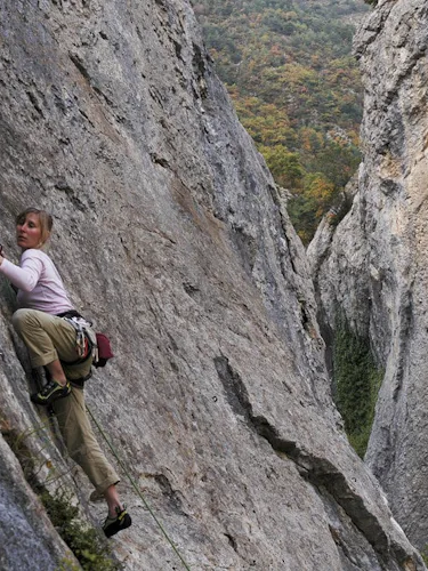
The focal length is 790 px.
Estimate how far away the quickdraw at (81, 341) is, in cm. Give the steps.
Edges: (73, 315), (95, 361)
Physical size: about 30.5 cm
Size in the image = sqrt((95 - 73)^2 + (361 - 315)^2) = 51 px
Depth = focal length * physical size / size in the image = 790 * 30.5 / 51 = 472.5 cm
